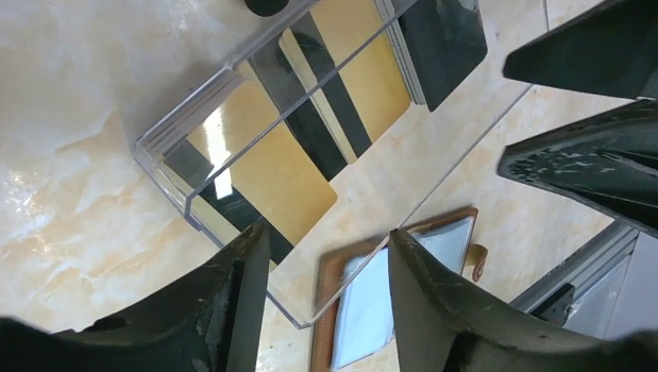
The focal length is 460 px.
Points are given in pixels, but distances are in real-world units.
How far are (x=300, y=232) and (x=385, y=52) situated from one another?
10.4cm

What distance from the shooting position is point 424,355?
8.5 cm

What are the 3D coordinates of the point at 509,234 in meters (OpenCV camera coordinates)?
(0.175, 0.047, 0.445)

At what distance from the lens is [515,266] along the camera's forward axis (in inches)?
19.09

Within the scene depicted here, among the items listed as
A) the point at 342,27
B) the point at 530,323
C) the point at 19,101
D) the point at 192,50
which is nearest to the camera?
the point at 530,323

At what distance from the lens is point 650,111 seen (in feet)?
0.469

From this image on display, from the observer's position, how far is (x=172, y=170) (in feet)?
0.597

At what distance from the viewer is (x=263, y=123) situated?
199mm

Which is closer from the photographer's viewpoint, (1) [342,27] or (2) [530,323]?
(2) [530,323]

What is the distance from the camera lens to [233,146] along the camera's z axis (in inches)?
7.60

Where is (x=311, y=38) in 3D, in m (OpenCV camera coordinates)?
(-0.008, -0.069, 0.213)

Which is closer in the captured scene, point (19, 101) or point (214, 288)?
point (214, 288)

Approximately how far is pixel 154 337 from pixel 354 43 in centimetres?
19.3

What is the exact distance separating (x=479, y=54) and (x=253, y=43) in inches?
5.46

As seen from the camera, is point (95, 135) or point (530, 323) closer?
point (530, 323)

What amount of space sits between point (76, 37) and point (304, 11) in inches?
3.83

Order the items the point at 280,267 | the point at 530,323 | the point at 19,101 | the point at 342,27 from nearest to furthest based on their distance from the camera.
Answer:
the point at 530,323
the point at 19,101
the point at 342,27
the point at 280,267

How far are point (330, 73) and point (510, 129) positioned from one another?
8.26 inches

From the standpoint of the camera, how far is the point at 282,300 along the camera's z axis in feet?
0.927

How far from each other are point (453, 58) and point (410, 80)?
2.7cm

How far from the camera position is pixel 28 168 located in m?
0.171

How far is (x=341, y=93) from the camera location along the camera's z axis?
0.775 feet

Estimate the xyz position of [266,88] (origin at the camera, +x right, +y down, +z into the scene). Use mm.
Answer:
(-28, -44, 206)
